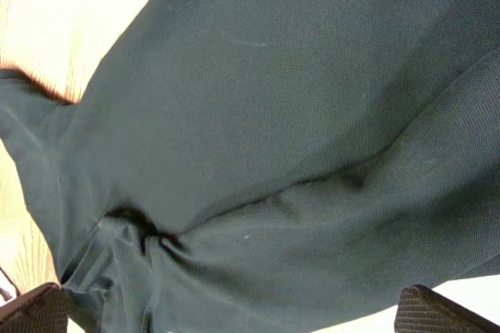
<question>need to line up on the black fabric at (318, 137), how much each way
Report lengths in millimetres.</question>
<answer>right: 51; up: 2</answer>
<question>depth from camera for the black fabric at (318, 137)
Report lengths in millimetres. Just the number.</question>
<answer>213</answer>
